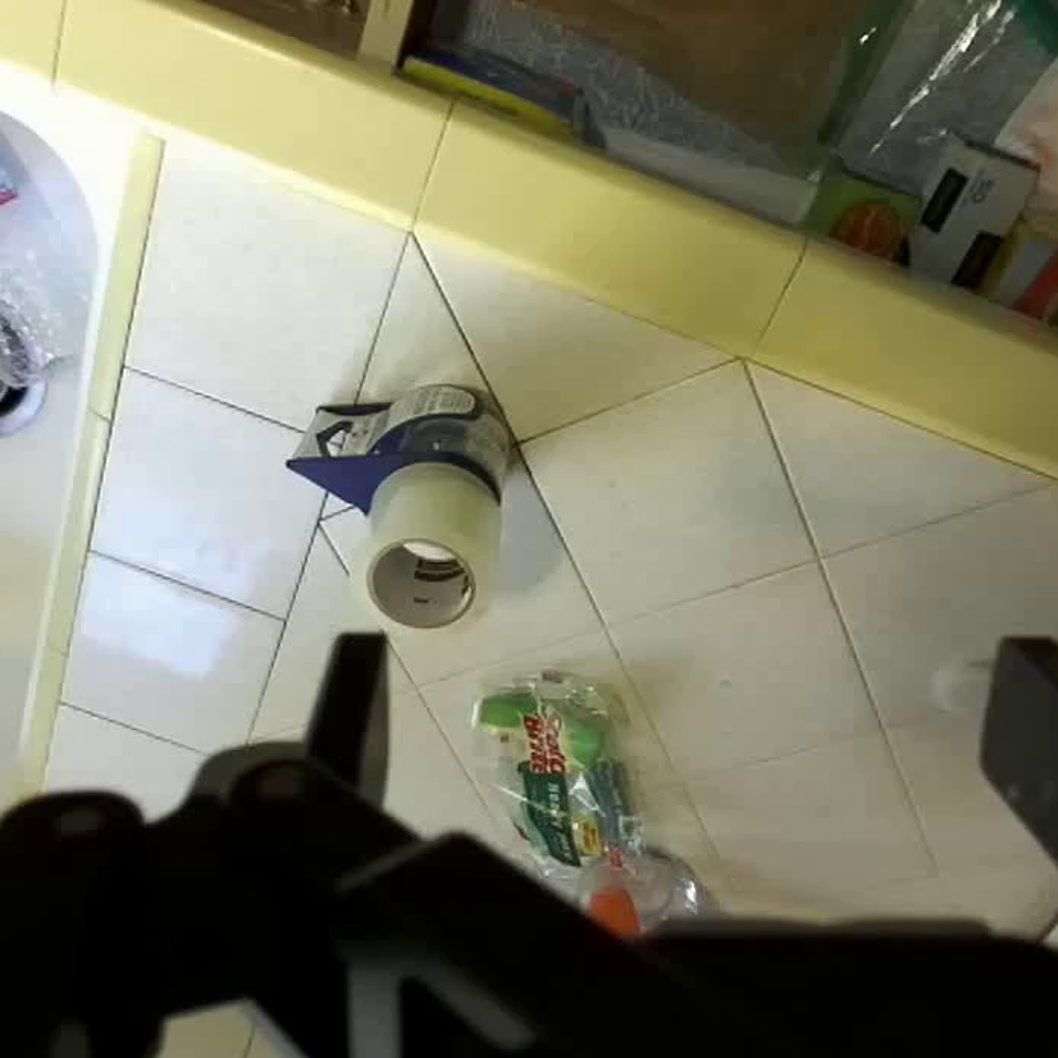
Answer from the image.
* **distance from camera to the Scotch-Brite package @ (548, 714):** 568 mm
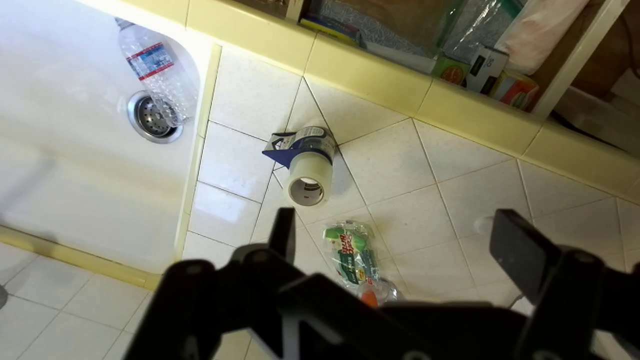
* **distance from camera to the plastic bottle @ (152, 59):** 620 mm
